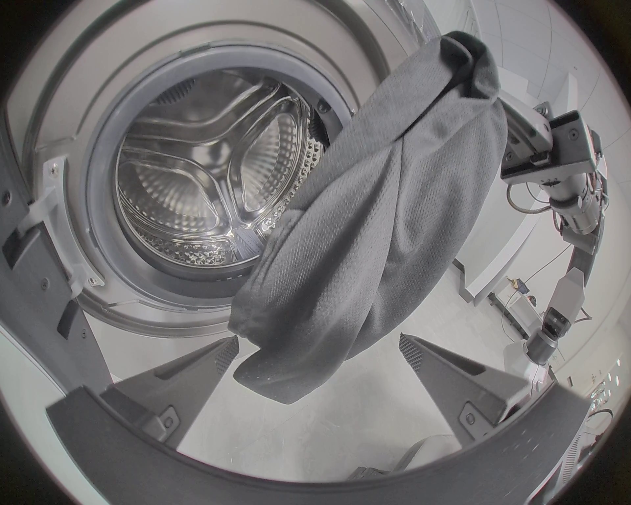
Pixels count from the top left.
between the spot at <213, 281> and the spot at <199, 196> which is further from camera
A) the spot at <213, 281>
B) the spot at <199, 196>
B) the spot at <199, 196>
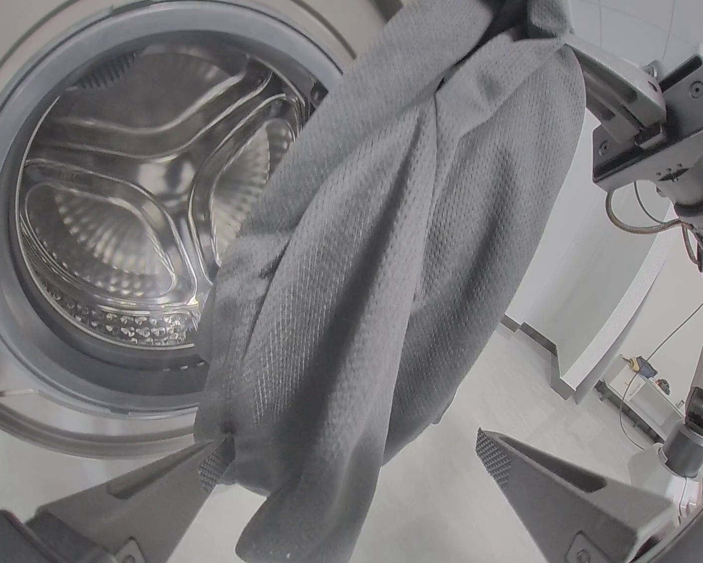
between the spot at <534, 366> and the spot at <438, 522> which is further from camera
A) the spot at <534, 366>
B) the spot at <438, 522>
A) the spot at <534, 366>
